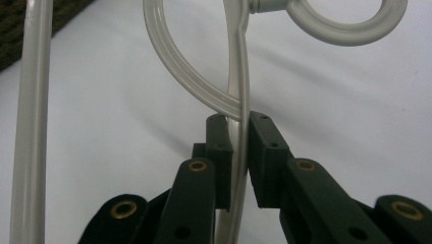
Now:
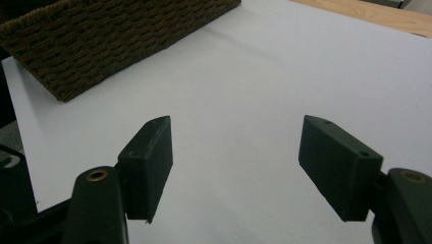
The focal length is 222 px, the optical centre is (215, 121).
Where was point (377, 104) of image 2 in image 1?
[357, 110]
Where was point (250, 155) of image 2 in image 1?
hidden
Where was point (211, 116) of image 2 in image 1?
[127, 160]
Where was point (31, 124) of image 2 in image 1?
out of view
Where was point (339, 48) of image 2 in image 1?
hidden
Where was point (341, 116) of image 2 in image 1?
[312, 138]
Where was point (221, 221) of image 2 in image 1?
out of view
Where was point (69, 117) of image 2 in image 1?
out of view
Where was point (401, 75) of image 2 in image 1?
[384, 58]
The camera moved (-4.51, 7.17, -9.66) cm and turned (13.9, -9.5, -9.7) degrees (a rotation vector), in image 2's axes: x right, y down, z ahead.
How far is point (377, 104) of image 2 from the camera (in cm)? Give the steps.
Same point in image 1: (357, 110)
Lens distortion: small
With the camera's turn undone = (357, 110) rotated by (-13.9, 9.5, 9.7) degrees = (417, 199)
Parallax in y = 199 − 104 = 95 px
Pixels from centre = 199 − 121 = 78 px
Depth = (focal length × move down − pixels from centre × move ahead) / parallax = (222 × 7.17 − 78 × (-9.66)) / 95 = (1591.74 − (-753.48)) / 95 = 2345.22 / 95 = 24.7 cm
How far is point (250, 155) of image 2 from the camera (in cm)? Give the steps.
Same point in image 1: hidden, so can't triangulate
Estimated depth ≈ 23.3 cm
